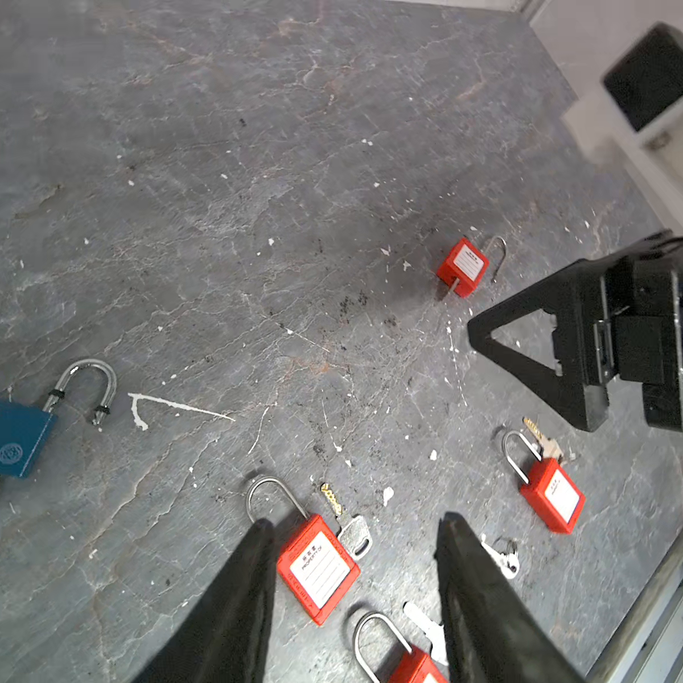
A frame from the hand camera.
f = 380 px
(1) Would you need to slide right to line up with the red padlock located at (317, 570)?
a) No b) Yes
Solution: a
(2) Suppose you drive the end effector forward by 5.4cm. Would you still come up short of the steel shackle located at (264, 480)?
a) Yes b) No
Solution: a
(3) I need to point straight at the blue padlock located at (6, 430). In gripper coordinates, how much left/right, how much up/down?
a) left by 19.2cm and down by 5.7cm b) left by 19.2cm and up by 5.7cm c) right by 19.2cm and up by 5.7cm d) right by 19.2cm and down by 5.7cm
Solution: a
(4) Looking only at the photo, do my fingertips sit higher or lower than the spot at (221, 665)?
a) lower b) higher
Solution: b
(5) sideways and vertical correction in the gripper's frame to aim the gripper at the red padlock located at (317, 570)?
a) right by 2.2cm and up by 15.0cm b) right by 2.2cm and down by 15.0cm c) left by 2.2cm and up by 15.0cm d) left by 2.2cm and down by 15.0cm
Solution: d
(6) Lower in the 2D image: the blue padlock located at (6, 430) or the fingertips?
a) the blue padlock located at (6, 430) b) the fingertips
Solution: b
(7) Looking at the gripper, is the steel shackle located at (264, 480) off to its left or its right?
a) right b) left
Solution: b
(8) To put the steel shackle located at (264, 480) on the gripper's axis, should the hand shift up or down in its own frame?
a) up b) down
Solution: b
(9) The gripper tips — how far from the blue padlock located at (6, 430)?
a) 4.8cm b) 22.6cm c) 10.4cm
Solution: b
